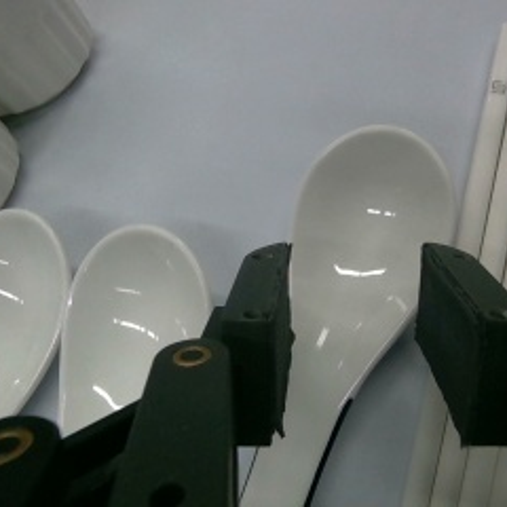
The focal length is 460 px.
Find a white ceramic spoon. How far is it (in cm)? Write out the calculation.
Location: (140, 296)
Edges: (59, 382), (186, 249)
Span in the image = √((186 − 59)² + (382 − 249)²) = 184 px
Physical span ≈ 5.0 cm
Depth = focal length × physical span ÷ span in the image = 460 × 5.0 ÷ 184 = 12.5 cm
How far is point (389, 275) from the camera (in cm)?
11.4
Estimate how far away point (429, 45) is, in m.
0.164
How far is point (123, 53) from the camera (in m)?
0.192
